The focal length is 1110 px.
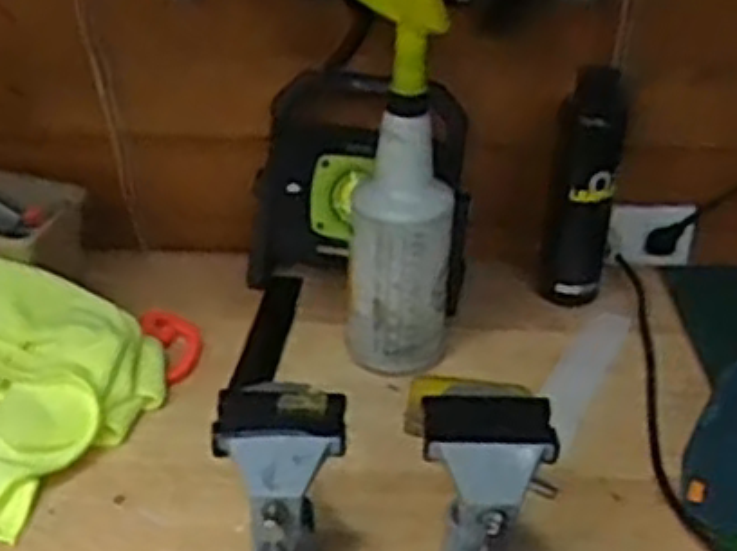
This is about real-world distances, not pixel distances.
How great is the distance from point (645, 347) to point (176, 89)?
0.49 meters

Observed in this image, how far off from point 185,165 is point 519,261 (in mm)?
348

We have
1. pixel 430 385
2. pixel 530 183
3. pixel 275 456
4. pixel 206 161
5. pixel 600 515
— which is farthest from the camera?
pixel 206 161

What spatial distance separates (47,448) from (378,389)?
0.875ft

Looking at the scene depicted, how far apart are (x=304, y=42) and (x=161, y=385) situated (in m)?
0.32

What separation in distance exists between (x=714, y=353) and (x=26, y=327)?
0.58 m

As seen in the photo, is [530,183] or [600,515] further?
[530,183]

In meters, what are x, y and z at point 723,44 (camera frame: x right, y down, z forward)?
(0.316, -0.206, 1.005)

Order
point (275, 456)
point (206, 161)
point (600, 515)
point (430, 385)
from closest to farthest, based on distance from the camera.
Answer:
point (275, 456) < point (600, 515) < point (430, 385) < point (206, 161)

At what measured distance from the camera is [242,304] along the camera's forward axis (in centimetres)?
101.6

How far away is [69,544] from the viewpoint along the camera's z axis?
0.76 meters

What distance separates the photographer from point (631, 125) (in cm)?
98.3

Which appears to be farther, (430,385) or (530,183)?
(530,183)

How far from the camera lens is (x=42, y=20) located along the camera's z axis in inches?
40.36

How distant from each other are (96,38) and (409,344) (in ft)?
1.35

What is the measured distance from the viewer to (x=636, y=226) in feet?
3.52

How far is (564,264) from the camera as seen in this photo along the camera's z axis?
106.7 centimetres

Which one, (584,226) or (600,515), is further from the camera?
(584,226)

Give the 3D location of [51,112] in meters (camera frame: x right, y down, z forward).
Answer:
(-0.313, -0.160, 1.092)

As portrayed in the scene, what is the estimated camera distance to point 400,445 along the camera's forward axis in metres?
0.86

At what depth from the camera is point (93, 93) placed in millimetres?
1078

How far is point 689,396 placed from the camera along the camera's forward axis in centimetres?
93.7

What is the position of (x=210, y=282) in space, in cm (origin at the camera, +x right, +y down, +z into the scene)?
(-15.2, 0.7, 106.5)
